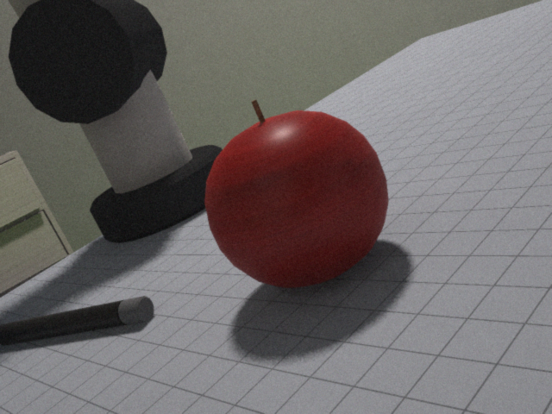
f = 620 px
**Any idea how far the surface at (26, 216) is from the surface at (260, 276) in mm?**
1691 mm

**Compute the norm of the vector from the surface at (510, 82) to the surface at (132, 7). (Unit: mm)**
307 mm

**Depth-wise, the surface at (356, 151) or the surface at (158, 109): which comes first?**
the surface at (356, 151)

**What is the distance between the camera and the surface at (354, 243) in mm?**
259 mm

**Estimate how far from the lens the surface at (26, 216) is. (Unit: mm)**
1801 mm

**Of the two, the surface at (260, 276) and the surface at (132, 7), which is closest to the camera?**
the surface at (260, 276)

